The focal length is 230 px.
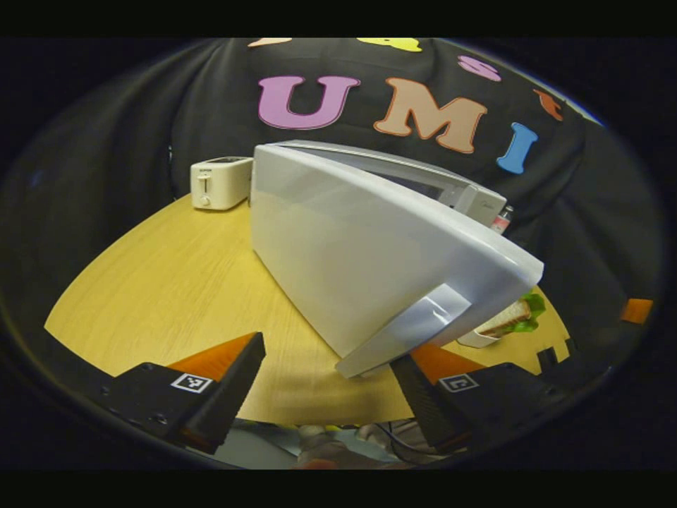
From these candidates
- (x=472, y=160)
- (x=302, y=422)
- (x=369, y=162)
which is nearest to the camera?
(x=302, y=422)

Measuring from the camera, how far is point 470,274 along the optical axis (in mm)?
95

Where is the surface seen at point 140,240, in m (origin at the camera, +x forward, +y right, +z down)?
(0.348, -0.426, -0.035)

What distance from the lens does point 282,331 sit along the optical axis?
276mm

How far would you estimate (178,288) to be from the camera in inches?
11.31

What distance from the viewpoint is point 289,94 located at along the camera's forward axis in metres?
0.506

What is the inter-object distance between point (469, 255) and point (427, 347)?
0.072 meters

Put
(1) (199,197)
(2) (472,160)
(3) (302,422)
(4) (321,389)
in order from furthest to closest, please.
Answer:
(2) (472,160)
(1) (199,197)
(4) (321,389)
(3) (302,422)

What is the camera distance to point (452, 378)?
0.254 feet

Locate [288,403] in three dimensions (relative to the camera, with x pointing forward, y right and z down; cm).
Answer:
(18.9, -5.2, 18.4)

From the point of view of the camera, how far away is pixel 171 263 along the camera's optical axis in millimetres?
327

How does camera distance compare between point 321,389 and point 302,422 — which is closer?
point 302,422

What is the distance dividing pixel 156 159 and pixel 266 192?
25.40 inches

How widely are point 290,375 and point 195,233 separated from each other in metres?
0.388

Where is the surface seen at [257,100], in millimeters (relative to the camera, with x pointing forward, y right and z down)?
(511, -239, -544)

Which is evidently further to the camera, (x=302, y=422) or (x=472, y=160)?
(x=472, y=160)

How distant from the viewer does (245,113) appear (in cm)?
53.6

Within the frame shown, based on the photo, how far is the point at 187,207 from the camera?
51.5 cm

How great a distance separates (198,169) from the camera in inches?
17.34

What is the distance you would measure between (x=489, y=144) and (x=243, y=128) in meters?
0.834

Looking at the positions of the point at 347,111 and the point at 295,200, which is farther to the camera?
the point at 347,111

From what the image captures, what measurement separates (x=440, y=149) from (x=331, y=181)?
632 millimetres

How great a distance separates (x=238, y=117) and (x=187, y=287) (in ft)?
2.009
